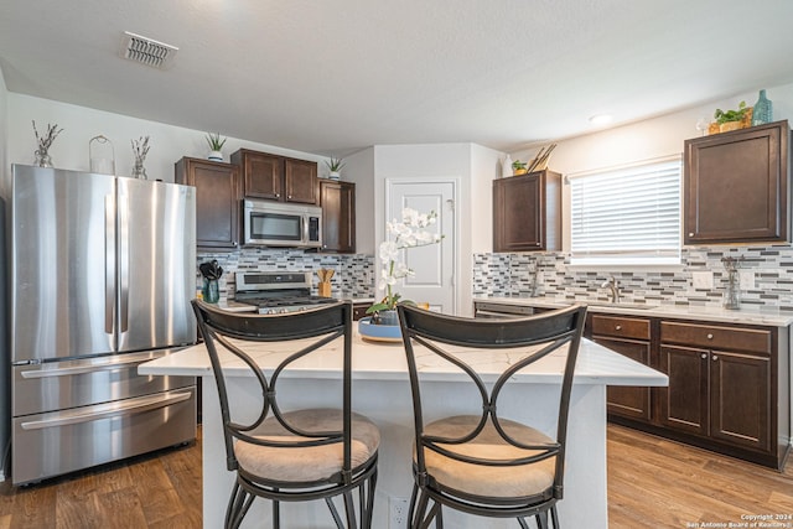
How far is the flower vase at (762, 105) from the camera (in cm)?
261.6
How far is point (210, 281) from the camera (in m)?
3.51
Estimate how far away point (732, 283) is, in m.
2.86
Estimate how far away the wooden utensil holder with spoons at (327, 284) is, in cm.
434.4
